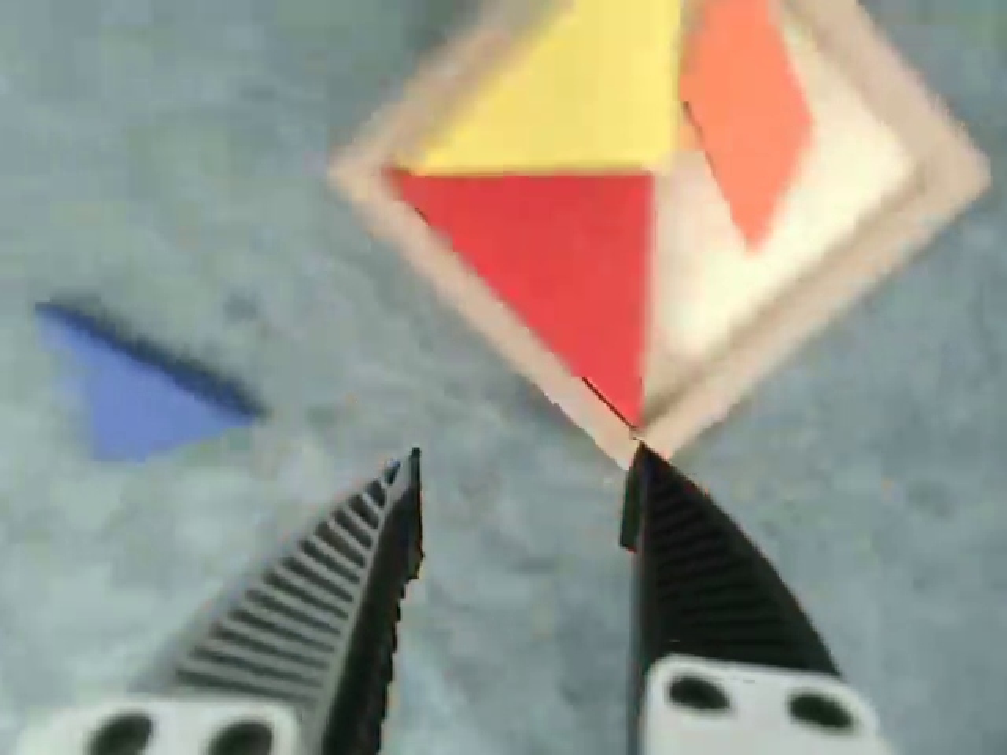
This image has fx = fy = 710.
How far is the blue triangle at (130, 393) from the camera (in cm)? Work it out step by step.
True size ≈ 3.6 cm
Edge pixels: (99, 458), (155, 345)
Size in the image = √((155 − 99)² + (458 − 345)²) = 126 px
Depth = focal length × true size / size in the image = 710 × 3.6 / 126 = 20.3 cm
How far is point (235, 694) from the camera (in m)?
0.076
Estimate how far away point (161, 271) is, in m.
0.199
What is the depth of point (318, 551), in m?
0.099
